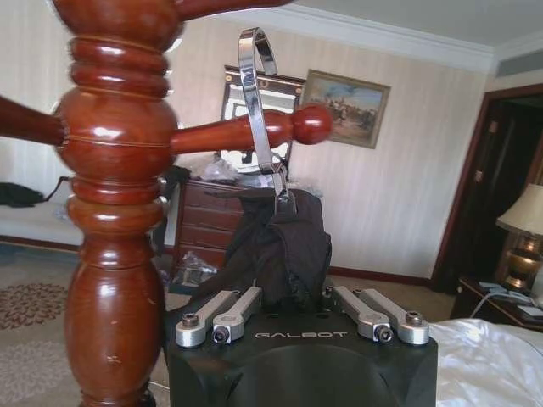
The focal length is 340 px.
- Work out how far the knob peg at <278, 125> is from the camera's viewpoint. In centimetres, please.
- 23.3 centimetres
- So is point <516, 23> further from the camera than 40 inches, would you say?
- Yes
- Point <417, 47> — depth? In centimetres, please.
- 320.9 centimetres
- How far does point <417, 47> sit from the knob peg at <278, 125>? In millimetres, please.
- 3613 millimetres
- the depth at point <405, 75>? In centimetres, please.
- 326.0 centimetres
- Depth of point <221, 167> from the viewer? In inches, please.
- 115.1 inches
